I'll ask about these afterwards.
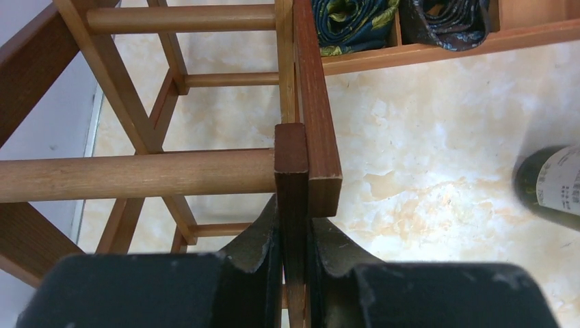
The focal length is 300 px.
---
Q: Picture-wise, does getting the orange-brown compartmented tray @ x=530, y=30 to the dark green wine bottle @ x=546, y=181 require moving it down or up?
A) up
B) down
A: B
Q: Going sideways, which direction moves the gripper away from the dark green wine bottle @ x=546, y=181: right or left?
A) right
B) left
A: B
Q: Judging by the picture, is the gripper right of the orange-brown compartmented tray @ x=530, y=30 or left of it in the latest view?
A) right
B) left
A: B
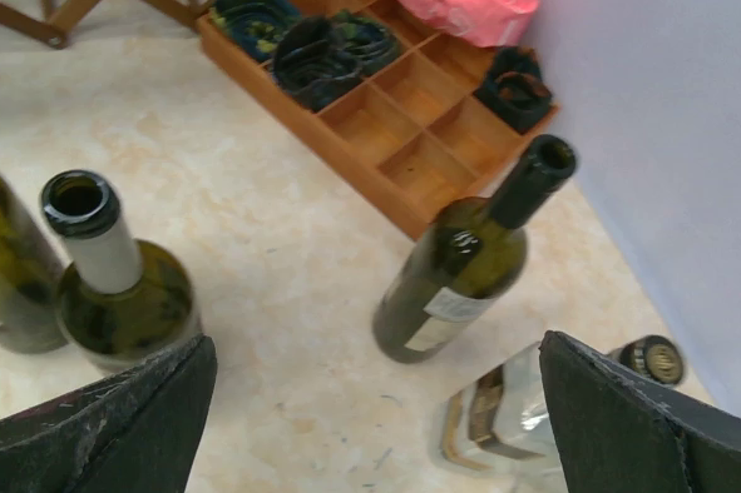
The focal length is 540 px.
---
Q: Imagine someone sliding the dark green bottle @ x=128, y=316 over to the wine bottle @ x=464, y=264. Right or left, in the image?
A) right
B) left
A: A
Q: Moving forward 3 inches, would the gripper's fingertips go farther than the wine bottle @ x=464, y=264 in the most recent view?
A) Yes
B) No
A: B
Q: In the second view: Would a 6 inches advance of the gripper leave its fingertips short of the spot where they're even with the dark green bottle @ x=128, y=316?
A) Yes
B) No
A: B
